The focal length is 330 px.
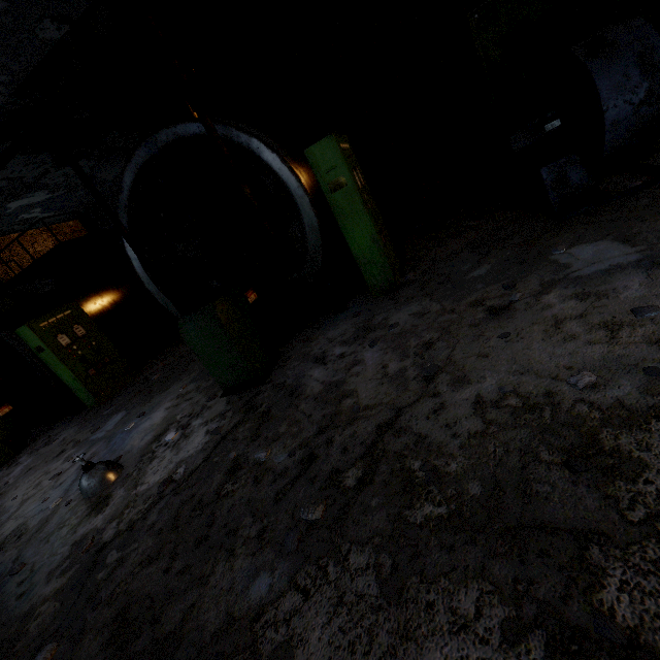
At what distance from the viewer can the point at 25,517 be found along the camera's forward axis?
471cm

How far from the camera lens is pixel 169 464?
402 centimetres

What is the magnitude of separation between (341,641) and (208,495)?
1927 mm

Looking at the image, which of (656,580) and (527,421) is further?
(527,421)

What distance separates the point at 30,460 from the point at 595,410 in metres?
9.75

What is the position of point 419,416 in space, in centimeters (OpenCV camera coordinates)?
(74, 71, 272)

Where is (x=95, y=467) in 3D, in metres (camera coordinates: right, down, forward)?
(-3.09, 1.81, 4.34)

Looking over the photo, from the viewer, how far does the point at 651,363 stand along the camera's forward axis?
2.14 m

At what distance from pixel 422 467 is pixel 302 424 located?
147cm

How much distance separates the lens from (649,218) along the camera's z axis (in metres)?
3.63

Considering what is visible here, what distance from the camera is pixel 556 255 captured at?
3896 millimetres

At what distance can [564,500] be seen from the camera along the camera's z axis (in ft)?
5.62

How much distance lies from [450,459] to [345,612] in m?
1.07

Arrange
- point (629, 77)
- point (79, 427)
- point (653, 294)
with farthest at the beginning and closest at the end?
point (79, 427) > point (629, 77) > point (653, 294)

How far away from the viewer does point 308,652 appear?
1677mm

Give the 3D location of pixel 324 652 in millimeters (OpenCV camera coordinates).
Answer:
(-28, 1608, 1646)

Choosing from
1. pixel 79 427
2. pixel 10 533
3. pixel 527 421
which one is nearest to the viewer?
pixel 527 421

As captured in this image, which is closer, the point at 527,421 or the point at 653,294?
the point at 527,421

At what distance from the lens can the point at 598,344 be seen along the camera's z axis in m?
2.47

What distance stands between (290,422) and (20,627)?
2.82 metres

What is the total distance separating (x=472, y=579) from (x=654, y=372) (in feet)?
5.54

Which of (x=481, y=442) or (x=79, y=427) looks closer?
(x=481, y=442)

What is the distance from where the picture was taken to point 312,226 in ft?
16.7
